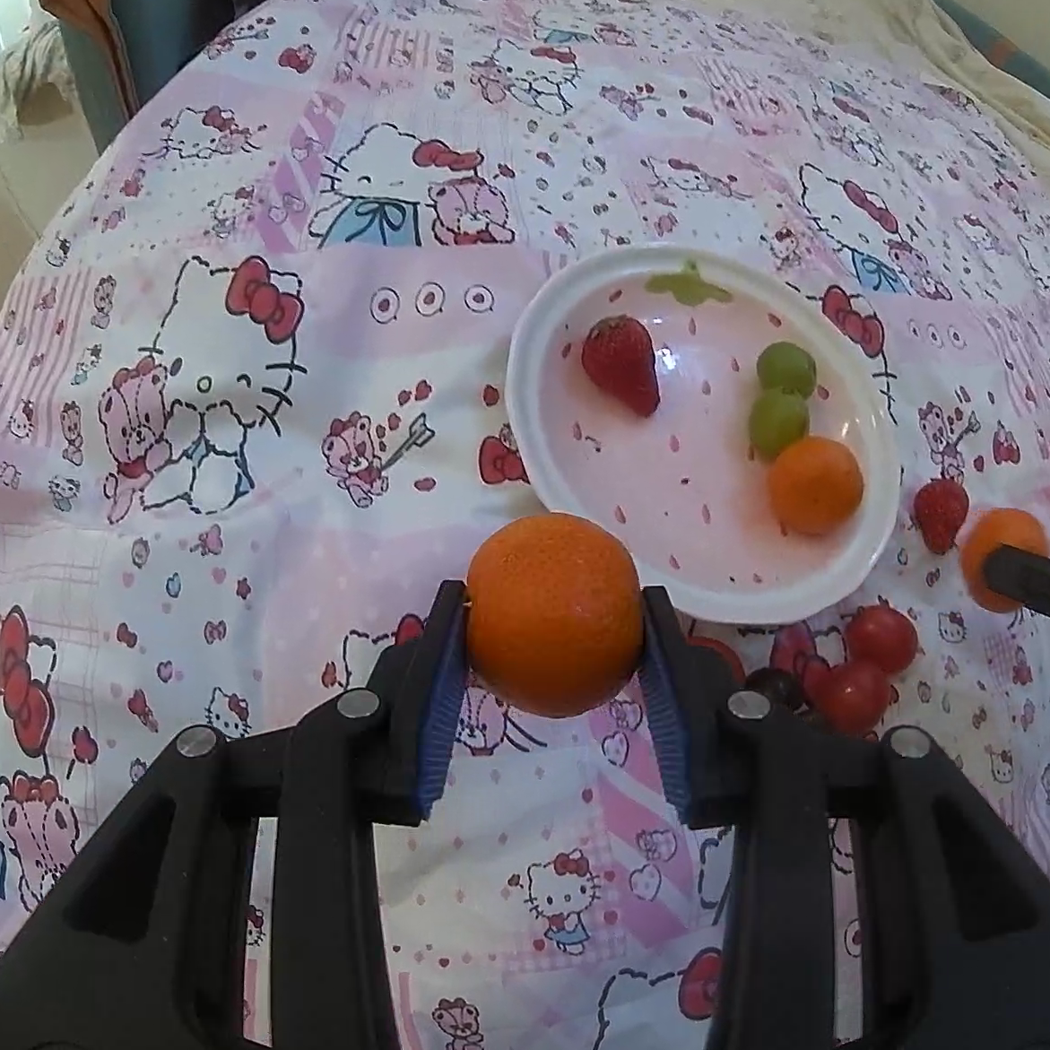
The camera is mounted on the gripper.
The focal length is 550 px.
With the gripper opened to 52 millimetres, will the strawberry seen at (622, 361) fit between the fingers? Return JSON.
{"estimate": true}
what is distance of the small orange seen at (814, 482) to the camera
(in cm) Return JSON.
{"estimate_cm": 21.7}
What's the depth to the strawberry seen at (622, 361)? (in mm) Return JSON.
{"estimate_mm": 238}
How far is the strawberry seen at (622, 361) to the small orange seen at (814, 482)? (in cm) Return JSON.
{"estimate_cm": 9.9}
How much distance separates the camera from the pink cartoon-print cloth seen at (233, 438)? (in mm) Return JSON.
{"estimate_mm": 209}
